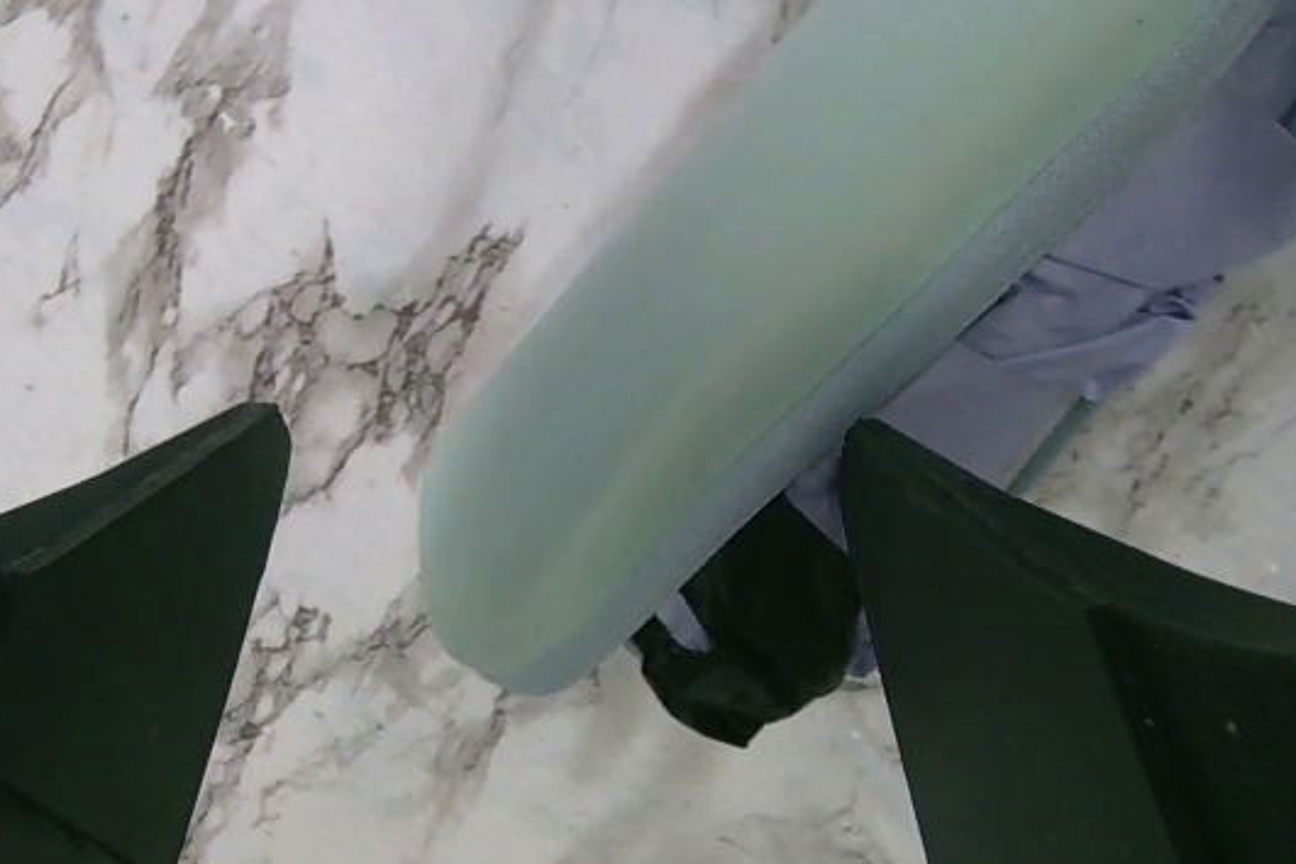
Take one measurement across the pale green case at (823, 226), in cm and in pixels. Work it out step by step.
True span ≈ 5.1 cm
Opposite edges: (718, 125), (946, 345)
Span in pixels = √((946 − 718)² + (345 − 125)²) = 317 px
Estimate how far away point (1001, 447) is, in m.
0.158
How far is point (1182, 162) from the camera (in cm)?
14.2
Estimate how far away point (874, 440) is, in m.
0.131
